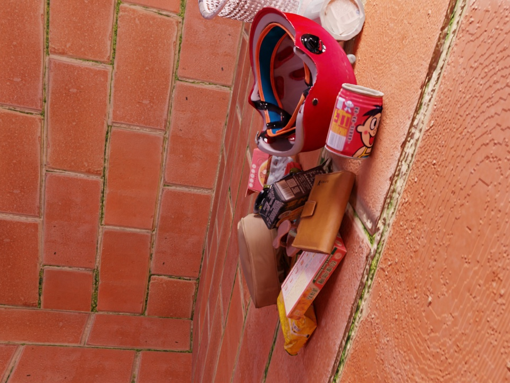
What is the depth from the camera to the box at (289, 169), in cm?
113.5
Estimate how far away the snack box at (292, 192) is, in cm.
88.3
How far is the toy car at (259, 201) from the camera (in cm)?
101.8
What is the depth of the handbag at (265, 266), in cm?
107.6
